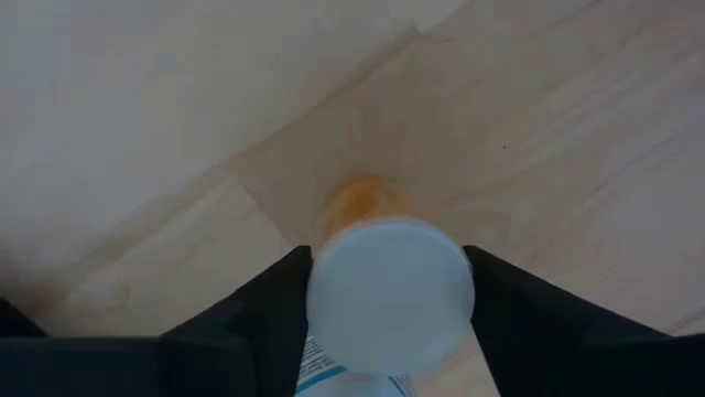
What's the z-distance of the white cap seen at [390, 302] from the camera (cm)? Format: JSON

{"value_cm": 8.7}

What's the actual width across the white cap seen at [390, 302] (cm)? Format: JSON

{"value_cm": 4.0}

